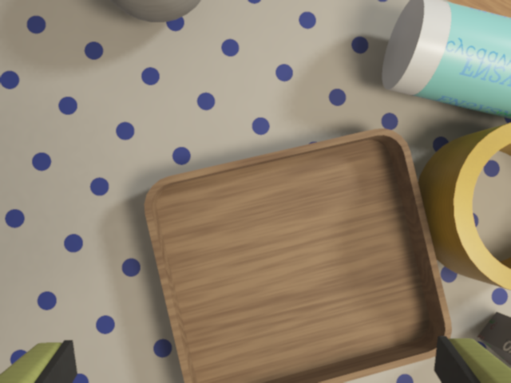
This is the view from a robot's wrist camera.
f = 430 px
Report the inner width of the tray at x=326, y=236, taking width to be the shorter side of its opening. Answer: 13.1 cm
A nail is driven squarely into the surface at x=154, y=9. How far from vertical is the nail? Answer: 78°
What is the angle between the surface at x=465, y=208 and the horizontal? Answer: 0°
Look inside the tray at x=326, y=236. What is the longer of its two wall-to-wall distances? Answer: 15.1 cm
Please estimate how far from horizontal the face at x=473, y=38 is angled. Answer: 1°
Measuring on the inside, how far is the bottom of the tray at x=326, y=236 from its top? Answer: 2.0 cm
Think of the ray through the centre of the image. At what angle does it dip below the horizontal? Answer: 85°
